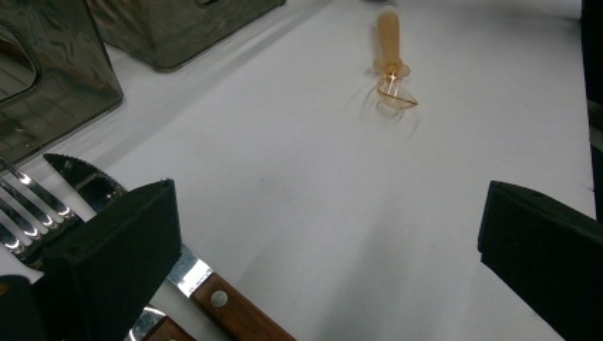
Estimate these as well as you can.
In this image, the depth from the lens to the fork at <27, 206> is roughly 13 cm.
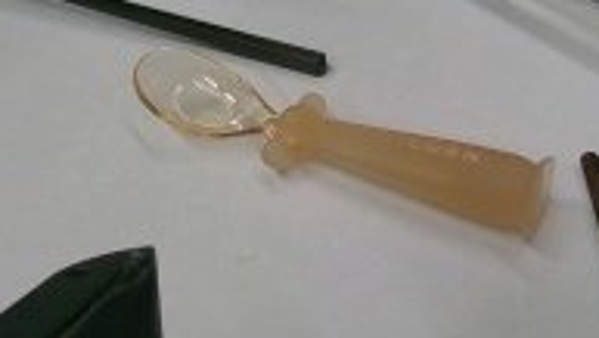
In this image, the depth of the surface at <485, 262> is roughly 16 cm.
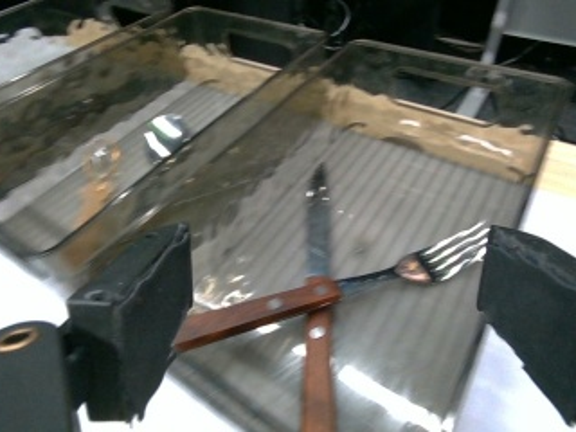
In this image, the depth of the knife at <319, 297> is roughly 22 cm.
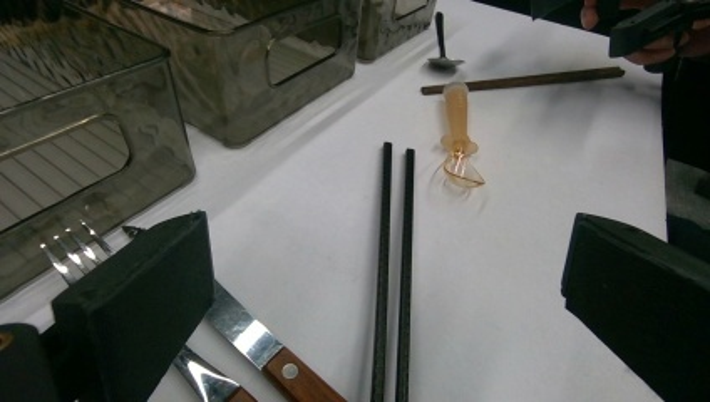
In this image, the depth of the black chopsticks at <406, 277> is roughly 18 cm.
